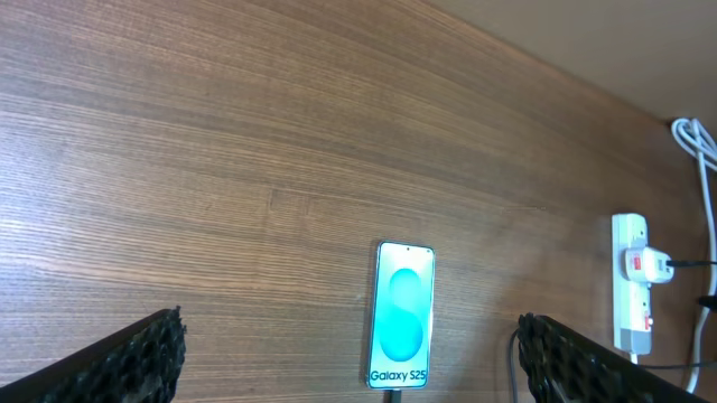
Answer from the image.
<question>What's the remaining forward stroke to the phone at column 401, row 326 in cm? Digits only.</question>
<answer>21.0</answer>
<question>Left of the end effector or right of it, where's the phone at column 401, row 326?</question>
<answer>right</answer>
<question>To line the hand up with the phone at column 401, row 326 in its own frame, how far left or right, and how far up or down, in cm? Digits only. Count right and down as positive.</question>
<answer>4.4, 20.7</answer>
